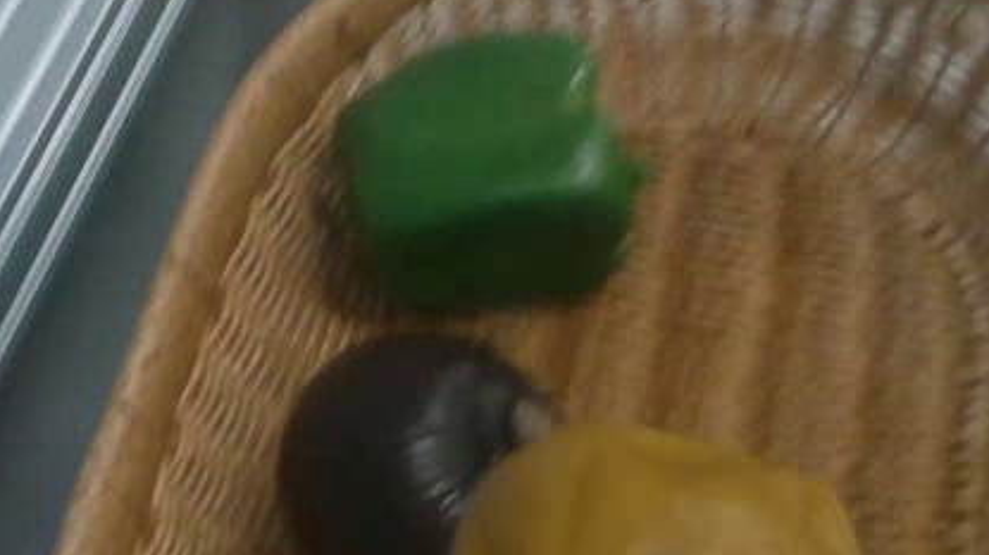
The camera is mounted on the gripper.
After turning the picture upside down, would the dark purple onion end up nearer the bottom edge than the green bell pepper at 489,170?
=> no
If I push the basket at 856,301 from its right side, will it move toward the centre or away from the centre of the photo?
=> toward the centre
Rotating the picture 90 degrees counterclockwise, which would sit farther right, the dark purple onion or the green bell pepper at 489,170?
=> the dark purple onion
If you covered the half of the photo that does show the part of the basket at 856,301, which half would stay visible, right or left?
=> left
